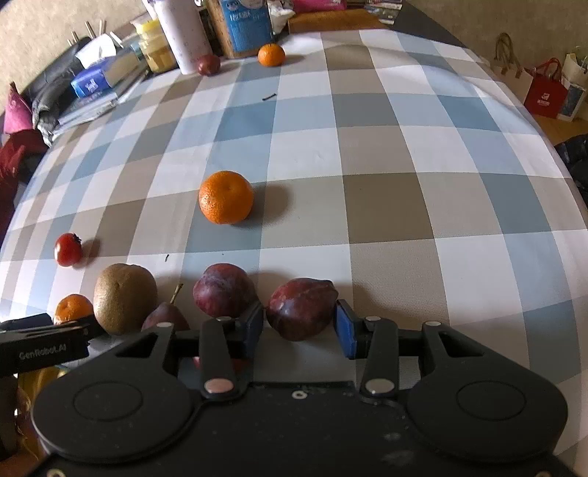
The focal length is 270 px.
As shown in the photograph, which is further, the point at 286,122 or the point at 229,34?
the point at 229,34

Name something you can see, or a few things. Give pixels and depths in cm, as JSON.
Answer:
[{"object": "kiwi-like fruit", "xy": [124, 297], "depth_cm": 15.5}, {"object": "mandarin", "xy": [226, 197], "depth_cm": 20.0}, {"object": "dark plum", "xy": [300, 308], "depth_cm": 13.0}]

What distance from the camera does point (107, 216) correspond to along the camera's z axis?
25.4 centimetres

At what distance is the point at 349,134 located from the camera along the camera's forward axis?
0.870 ft

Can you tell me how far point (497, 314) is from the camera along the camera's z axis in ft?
0.504

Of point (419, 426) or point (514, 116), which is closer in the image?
point (419, 426)

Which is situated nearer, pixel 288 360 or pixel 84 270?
pixel 288 360

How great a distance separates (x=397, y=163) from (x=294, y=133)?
0.112 meters

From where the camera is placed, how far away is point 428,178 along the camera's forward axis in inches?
8.77

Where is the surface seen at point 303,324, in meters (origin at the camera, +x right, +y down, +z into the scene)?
(0.001, 0.040, 0.130)

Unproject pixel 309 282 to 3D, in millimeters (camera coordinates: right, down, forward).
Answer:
(4, 21, 140)

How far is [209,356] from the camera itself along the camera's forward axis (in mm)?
68

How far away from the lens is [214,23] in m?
0.316

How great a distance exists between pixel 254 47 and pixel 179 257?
35.8 centimetres

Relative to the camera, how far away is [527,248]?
17.2 cm

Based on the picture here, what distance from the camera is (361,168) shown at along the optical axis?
0.238 metres

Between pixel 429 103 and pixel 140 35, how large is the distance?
0.517 meters

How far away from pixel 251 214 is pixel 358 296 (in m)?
0.109
